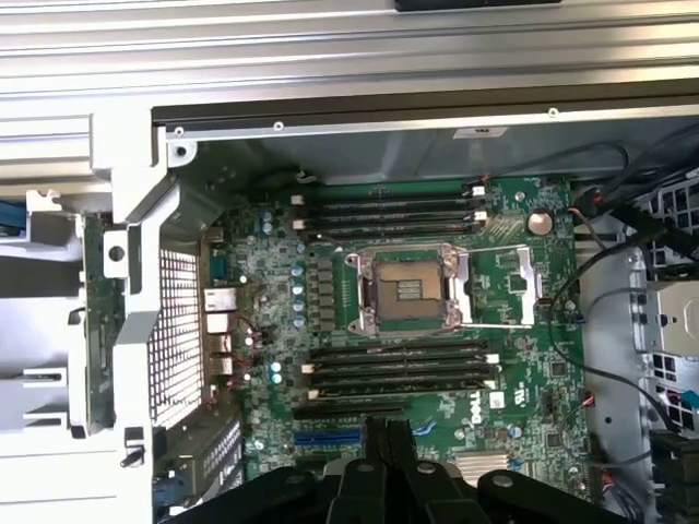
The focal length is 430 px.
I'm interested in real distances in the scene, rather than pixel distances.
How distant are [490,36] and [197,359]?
380 mm

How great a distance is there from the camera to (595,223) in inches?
14.68

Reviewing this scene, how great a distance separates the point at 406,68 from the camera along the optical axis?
0.39 metres

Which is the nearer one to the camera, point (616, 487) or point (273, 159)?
point (273, 159)

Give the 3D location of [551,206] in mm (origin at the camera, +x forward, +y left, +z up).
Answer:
(358, -169, 50)

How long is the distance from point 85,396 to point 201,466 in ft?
0.35

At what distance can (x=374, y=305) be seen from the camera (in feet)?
1.16

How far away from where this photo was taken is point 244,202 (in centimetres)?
36.3

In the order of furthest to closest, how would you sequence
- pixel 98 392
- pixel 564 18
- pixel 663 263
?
1. pixel 564 18
2. pixel 663 263
3. pixel 98 392

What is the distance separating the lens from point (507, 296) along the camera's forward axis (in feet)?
1.17

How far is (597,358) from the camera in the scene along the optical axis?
0.37 metres

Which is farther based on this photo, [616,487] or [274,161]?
[616,487]

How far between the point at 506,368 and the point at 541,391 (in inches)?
1.36

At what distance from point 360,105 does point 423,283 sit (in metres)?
0.18

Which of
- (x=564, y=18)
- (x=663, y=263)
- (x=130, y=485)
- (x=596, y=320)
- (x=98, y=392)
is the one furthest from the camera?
(x=564, y=18)

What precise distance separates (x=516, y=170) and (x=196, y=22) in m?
0.32

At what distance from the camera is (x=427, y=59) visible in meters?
0.39

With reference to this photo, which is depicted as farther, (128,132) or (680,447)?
(680,447)

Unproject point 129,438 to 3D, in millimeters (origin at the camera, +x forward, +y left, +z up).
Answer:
(206, 106, -83)

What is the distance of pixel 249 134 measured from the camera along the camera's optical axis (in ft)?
0.70

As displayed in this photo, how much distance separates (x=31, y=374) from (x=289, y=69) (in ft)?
1.13

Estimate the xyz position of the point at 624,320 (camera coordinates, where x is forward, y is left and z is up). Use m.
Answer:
(0.367, -0.237, -0.046)

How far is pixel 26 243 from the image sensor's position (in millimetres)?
343
